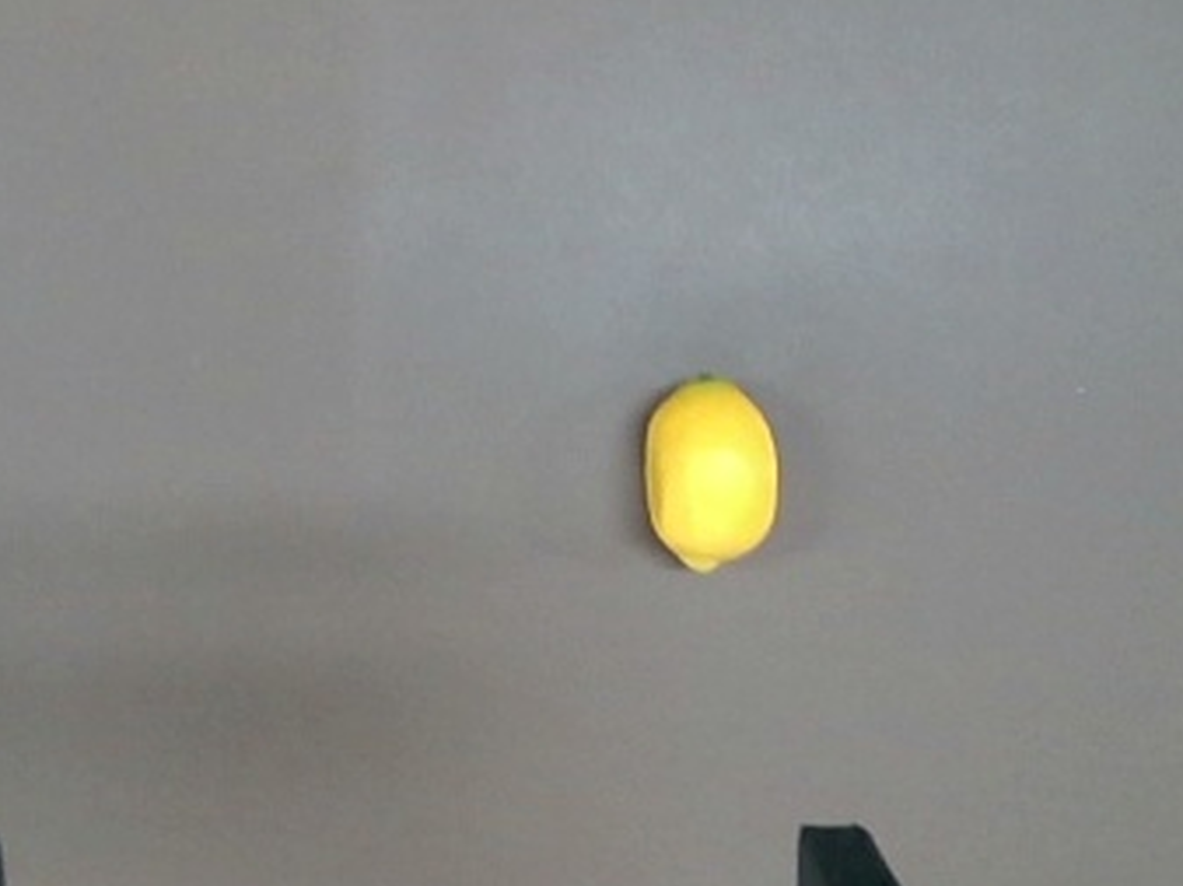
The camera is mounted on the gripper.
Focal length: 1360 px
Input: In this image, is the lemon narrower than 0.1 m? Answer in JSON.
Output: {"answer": true}
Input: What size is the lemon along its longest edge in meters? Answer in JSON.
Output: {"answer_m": 0.091}
